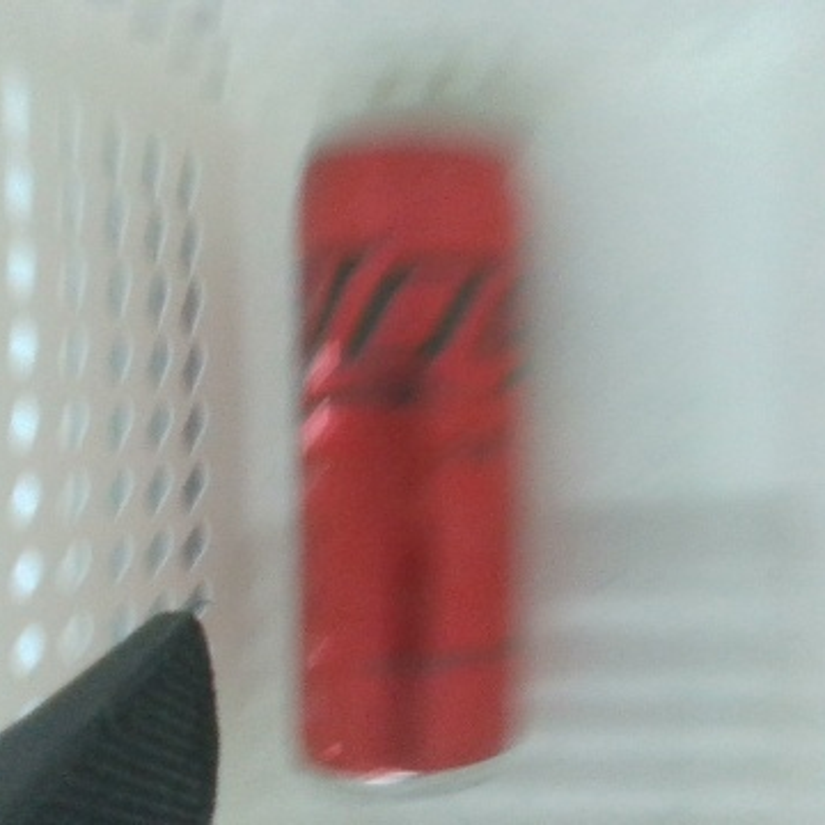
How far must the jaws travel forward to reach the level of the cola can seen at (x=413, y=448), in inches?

3.9 inches.

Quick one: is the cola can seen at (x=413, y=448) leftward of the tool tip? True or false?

True.

